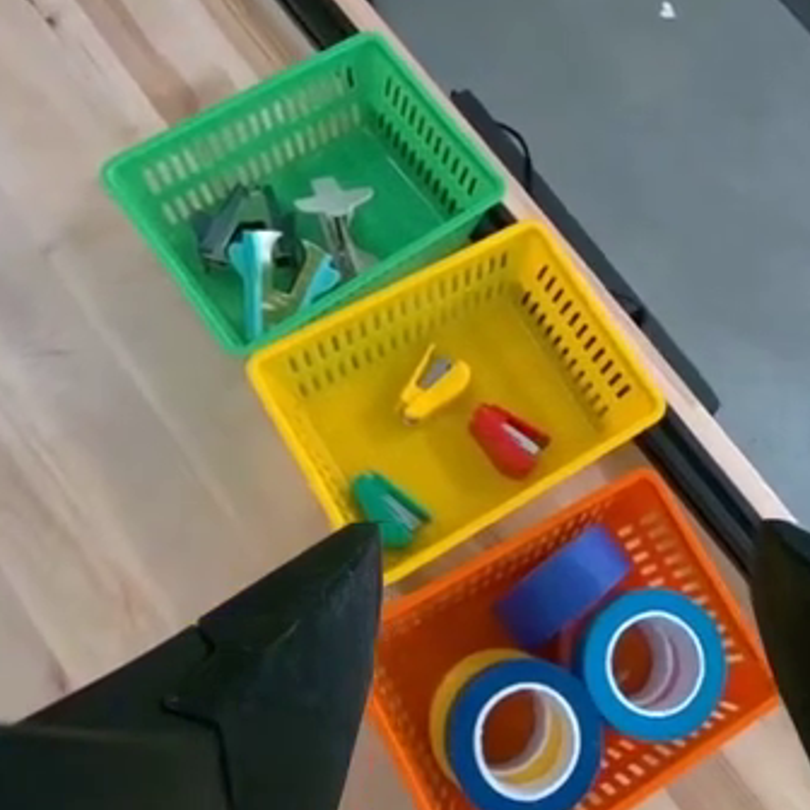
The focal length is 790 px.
Q: Compute the distance along the gripper's forward axis from the finger tips to the yellow basket at pixel (502, 307). In centimeters, please. Roughly is fine. Tell me briefly.
A: 31 cm forward.
